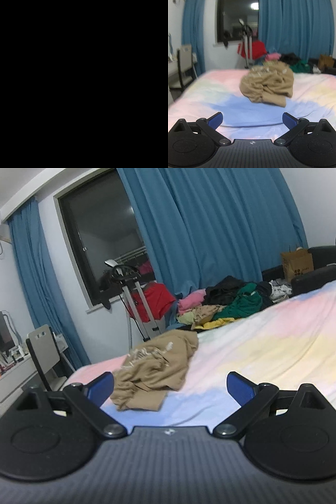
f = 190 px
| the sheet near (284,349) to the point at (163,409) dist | 37 centimetres |
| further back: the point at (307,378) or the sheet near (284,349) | the sheet near (284,349) |
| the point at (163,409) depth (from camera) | 45 centimetres |
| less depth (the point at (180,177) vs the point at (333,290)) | the point at (333,290) |
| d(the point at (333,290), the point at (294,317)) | 28 centimetres |
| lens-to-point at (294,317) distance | 57 centimetres |
